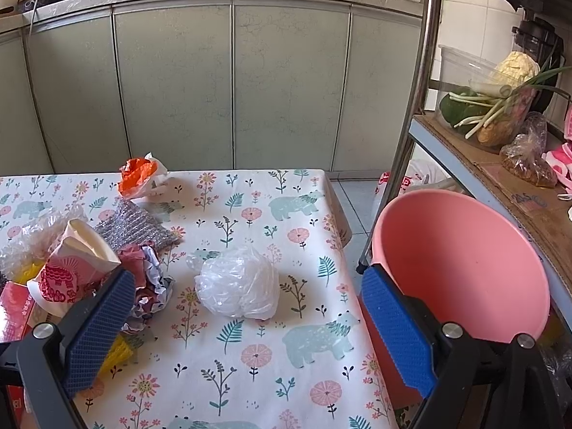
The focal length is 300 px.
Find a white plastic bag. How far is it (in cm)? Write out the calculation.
Position in the image: (237, 284)
Endpoints: (197, 295), (278, 277)
Span in pixels = sqrt((278 - 197)^2 + (295 - 277)^2) = 83 px
Actual span ≈ 6.4 cm
Distance = focal length * actual span / span in pixels = 300 * 6.4 / 83 = 23.1 cm
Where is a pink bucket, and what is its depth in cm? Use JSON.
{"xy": [448, 251], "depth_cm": 32.9}
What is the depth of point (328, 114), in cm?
104.2
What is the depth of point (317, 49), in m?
0.906
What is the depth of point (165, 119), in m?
1.014
